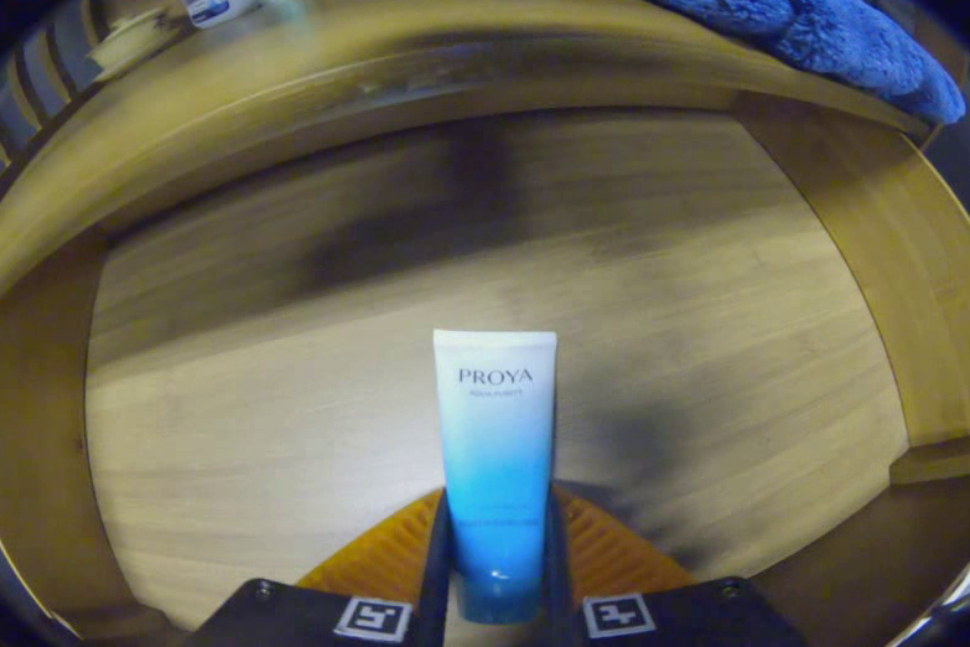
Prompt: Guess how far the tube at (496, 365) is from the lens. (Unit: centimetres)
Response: 11.9 cm

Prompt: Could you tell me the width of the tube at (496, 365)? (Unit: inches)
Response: 1.3 in

